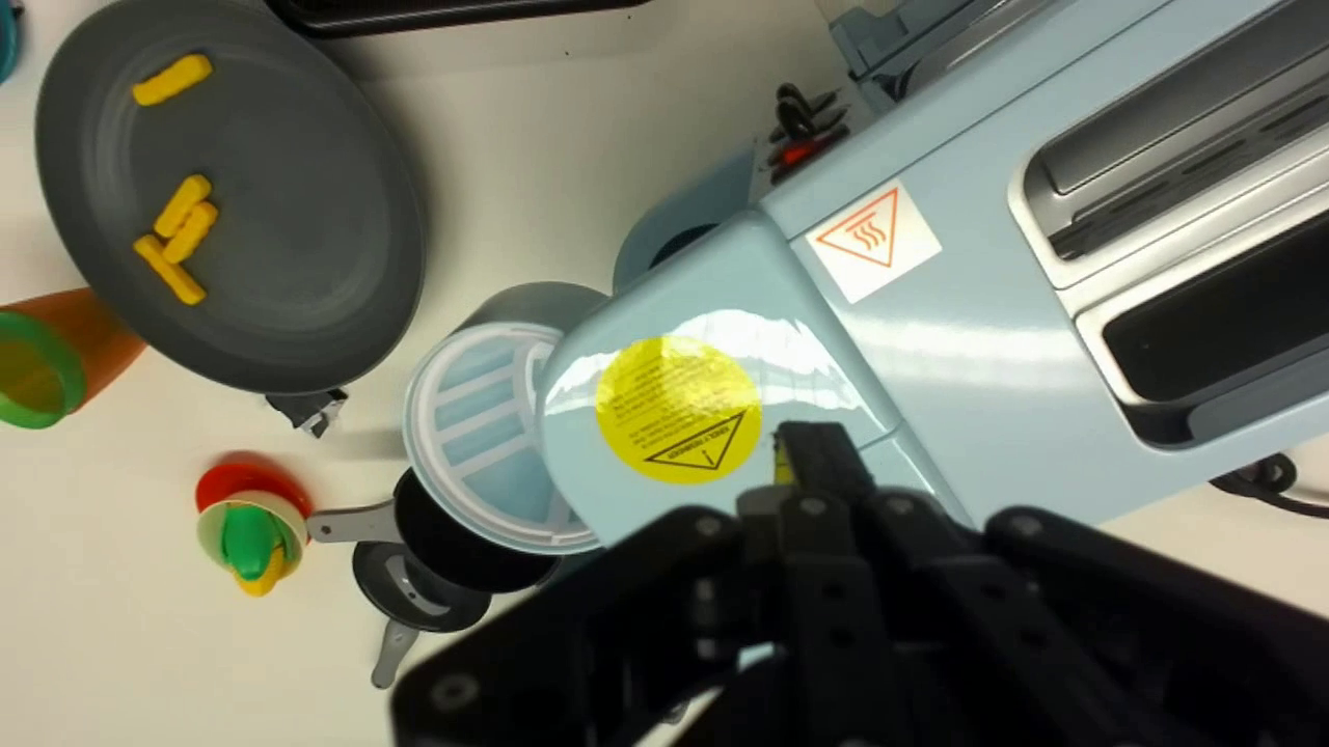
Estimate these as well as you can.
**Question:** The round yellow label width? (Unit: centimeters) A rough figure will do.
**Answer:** 6

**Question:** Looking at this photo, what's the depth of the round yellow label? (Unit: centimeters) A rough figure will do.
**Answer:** 29

